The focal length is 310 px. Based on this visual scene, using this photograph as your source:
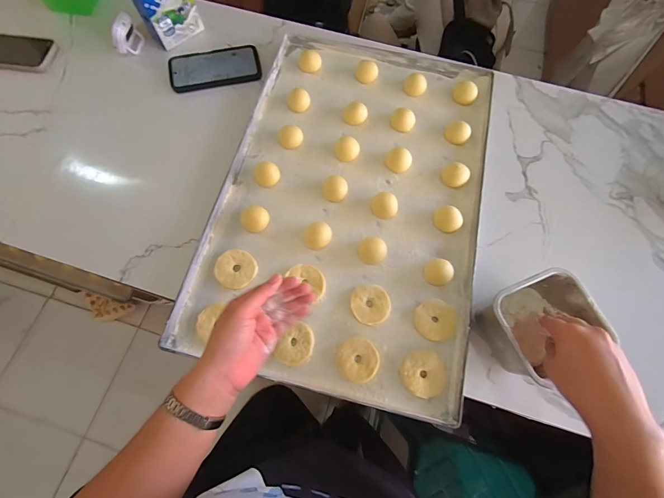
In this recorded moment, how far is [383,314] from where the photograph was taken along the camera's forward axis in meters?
0.451

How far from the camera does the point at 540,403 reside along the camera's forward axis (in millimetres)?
421

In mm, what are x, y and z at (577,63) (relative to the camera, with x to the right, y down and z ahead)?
(856, -649, 1093)

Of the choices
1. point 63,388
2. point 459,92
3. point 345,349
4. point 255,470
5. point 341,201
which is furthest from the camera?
point 63,388

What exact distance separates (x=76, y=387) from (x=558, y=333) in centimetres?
144.3

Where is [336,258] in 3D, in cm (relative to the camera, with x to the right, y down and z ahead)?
(0.7, 1.4, 48.7)

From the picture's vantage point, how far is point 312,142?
550mm

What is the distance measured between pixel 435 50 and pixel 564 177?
2.622 feet

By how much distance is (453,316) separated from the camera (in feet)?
1.482

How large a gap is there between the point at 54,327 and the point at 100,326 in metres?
0.183

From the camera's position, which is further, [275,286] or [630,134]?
[630,134]

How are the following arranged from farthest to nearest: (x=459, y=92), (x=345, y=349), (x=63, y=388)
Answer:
(x=63, y=388), (x=459, y=92), (x=345, y=349)

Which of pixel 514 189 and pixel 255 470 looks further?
pixel 514 189

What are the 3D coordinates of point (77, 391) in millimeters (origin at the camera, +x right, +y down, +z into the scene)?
(-901, 504, 1109)

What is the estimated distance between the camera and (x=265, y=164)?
1.654 feet

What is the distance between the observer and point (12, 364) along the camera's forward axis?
3.763 ft

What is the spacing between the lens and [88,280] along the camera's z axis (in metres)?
0.688

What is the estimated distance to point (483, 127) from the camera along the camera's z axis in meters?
0.550

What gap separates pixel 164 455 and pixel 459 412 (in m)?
0.340

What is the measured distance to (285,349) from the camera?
433 millimetres

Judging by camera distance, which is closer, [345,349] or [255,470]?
[255,470]

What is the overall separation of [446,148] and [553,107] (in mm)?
235

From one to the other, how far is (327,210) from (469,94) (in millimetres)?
342
